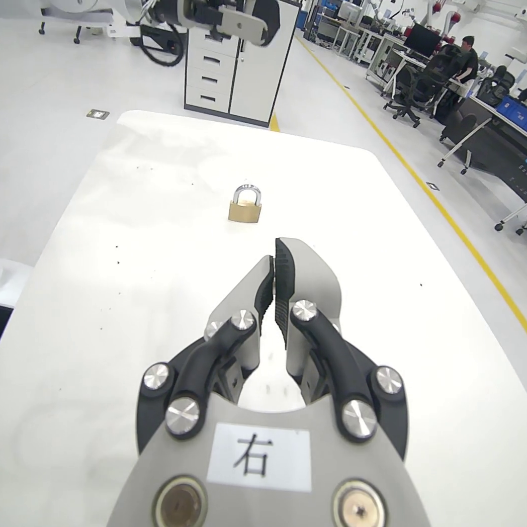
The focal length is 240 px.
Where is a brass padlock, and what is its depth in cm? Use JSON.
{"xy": [243, 210], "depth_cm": 33.3}
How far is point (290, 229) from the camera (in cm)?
35.3
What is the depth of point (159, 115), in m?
0.496
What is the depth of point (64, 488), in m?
0.143
